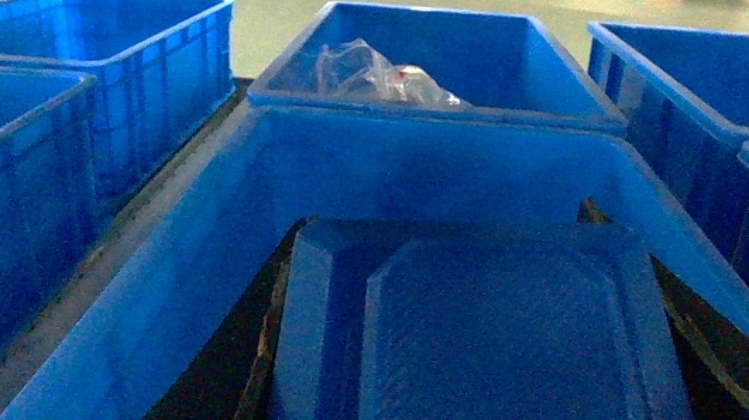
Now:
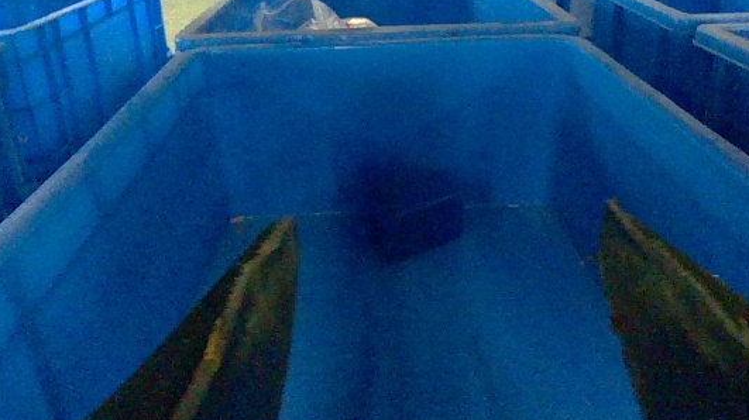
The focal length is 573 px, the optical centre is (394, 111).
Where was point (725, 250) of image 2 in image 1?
hidden
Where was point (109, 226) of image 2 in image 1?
[182, 285]
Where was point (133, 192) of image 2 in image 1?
[203, 251]
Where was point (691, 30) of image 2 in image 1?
[737, 144]
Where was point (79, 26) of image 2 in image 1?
[158, 54]
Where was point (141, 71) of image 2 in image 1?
[205, 89]
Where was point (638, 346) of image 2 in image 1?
on the gripper
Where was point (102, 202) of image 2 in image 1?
[180, 265]
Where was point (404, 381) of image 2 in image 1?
out of view
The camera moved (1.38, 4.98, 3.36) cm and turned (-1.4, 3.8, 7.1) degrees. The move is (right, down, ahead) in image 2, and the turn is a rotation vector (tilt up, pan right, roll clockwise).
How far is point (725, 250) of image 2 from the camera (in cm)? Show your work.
Match in image 1: hidden, so can't triangulate
Estimated depth ≈ 25.8 cm
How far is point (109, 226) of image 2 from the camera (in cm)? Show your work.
Match in image 1: (182, 285)
Lens distortion: small
With the camera's turn undone = (182, 285) rotated by (1.4, -3.8, -7.1) degrees = (163, 302)
Shift in y = 302 - 226 = 76 px
Pixels from centre = 302 - 111 = 191 px
Depth = (focal length * move down - pixels from centre * move ahead) / shift = (573 * 4.98 - 191 * 3.36) / 76 = (2853.54 - 641.76) / 76 = 2211.78 / 76 = 29.1 cm
